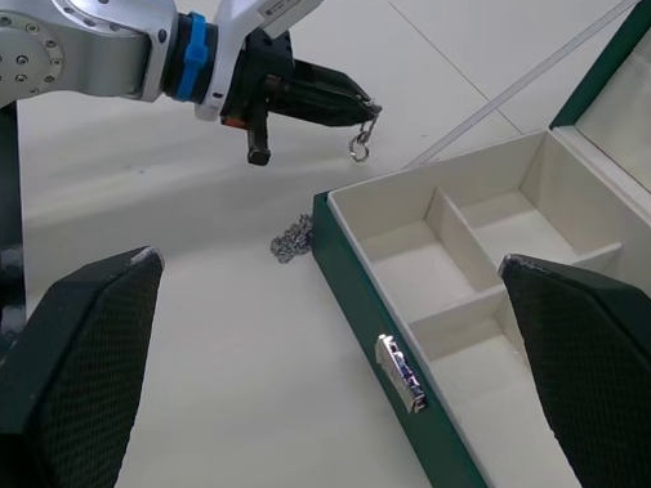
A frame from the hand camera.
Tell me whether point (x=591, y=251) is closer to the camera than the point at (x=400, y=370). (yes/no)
No.

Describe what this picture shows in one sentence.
A robot arm holds a short piece of metal chain with a ring over a white surface, near an open green box with cream compartments and a small heap of silver chain, with two dark gripper fingers in the foreground.

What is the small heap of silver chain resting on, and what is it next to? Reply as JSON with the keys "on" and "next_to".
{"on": "white surface", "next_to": "green box"}

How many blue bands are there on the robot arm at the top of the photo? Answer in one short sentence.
There is one blue band on the arm.

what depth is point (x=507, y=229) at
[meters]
0.349 m.

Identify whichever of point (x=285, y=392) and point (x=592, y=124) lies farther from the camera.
Point (x=592, y=124).

